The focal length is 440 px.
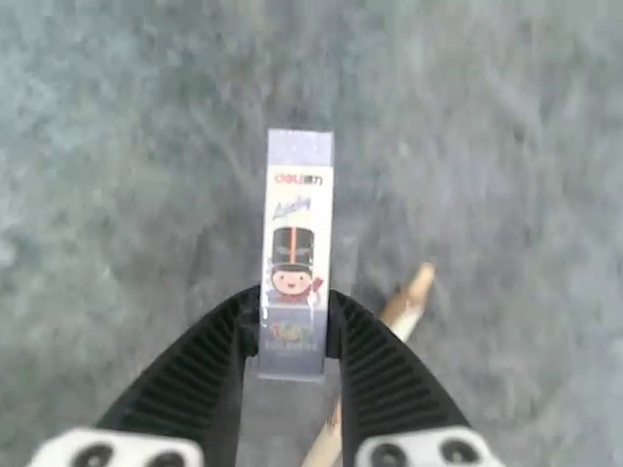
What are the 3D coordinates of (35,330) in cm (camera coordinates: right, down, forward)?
(-10.9, 3.7, 16.8)

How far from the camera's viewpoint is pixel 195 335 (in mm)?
109

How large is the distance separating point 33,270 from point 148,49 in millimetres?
91

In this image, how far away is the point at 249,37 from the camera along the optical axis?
0.500ft

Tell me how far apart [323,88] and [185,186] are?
6.1 cm

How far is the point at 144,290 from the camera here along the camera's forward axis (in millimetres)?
167

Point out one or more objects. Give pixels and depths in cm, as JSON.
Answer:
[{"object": "light wooden stick", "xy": [410, 291], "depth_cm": 16.5}, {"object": "slim white rectangular eraser", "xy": [300, 204], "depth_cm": 11.8}]

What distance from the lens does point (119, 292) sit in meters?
0.166

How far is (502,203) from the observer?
167 mm

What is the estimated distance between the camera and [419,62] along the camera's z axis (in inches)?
6.18

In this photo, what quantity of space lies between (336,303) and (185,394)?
0.051 metres

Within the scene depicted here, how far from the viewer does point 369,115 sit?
0.521ft

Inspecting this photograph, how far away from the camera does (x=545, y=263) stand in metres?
0.171

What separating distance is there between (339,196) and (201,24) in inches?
2.98

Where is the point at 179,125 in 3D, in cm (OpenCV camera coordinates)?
(-5.0, -3.9, 15.6)
